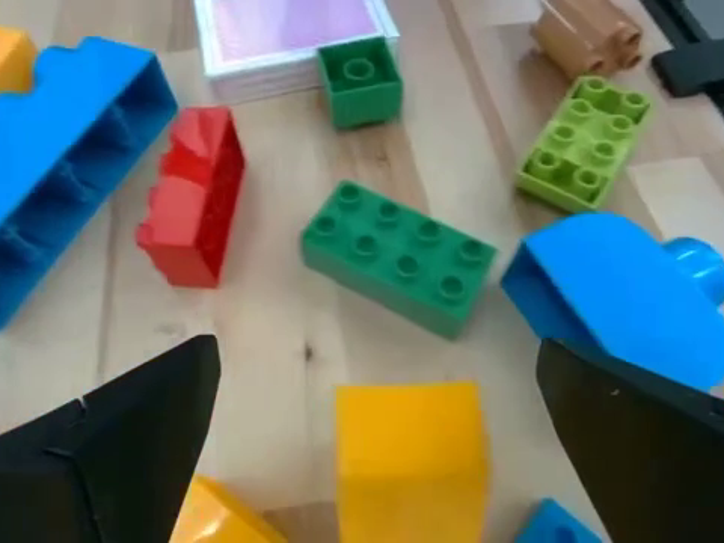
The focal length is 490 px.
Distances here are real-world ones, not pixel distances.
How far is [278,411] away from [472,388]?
7.9cm

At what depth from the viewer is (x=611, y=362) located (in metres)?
0.09

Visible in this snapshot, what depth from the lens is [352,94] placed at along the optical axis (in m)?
0.21

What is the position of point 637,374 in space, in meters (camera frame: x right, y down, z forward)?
(0.047, 0.018, 0.086)

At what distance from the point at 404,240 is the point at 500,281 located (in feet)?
0.14

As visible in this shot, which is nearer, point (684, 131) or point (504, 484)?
point (504, 484)

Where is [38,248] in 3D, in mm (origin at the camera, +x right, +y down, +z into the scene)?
(-128, -9, 186)

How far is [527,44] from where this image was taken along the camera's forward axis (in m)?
0.25

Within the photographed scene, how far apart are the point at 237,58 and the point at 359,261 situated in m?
0.12

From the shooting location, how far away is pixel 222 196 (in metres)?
0.19

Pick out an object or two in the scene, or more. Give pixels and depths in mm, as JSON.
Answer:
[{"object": "yellow brick", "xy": [409, 453], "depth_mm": 105}]

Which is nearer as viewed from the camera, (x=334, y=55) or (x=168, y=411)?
(x=168, y=411)

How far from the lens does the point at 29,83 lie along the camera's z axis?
0.22 meters

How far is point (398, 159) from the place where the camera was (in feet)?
0.71

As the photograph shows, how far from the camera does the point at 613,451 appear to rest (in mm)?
84

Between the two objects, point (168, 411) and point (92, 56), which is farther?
point (92, 56)

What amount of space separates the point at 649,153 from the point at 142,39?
26.0 centimetres

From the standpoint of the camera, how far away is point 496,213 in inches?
8.04
